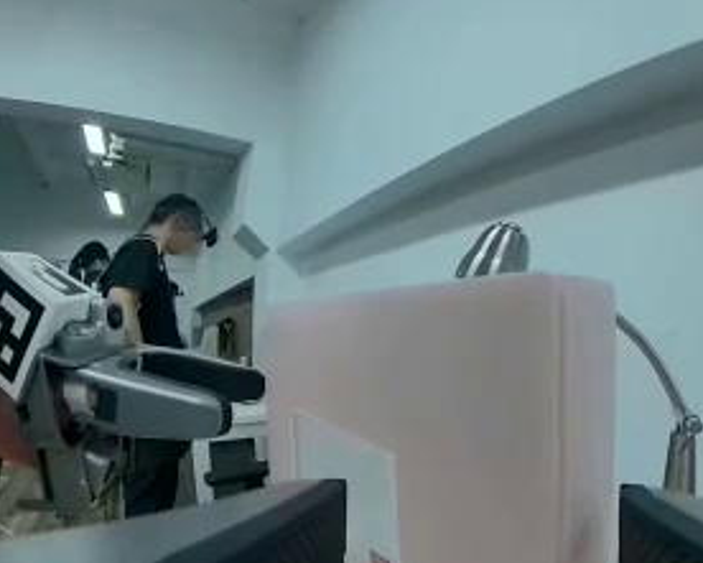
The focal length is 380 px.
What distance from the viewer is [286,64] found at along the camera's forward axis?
2.422 m

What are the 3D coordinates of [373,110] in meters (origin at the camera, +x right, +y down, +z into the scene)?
(0.053, -0.594, 1.320)

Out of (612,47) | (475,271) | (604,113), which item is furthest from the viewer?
(604,113)

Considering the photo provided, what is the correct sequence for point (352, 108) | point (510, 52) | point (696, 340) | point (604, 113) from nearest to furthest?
point (696, 340)
point (604, 113)
point (510, 52)
point (352, 108)

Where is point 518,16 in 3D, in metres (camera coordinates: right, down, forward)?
(0.338, -0.623, 0.738)

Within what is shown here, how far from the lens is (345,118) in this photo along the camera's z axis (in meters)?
1.544

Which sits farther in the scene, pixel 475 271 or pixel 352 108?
pixel 352 108

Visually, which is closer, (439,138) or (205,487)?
(439,138)

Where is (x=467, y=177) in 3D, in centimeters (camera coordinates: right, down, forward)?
(31.5, -30.2, 104.6)

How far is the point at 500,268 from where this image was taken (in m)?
0.275

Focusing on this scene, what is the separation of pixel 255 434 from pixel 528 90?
48.58 inches

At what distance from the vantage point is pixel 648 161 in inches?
22.65

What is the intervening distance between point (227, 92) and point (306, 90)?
1.736ft

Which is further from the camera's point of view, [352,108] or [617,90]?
[352,108]

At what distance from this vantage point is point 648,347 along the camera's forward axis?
0.733 ft

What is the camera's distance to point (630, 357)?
0.583 meters

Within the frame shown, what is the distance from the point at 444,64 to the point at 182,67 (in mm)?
1826

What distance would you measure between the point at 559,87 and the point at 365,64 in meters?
0.995

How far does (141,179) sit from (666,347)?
5852mm

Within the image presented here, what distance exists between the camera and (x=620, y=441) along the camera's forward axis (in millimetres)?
578

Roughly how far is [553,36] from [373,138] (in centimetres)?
72.6

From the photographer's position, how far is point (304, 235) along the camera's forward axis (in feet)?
6.089

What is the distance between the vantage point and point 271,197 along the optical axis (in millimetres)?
2286
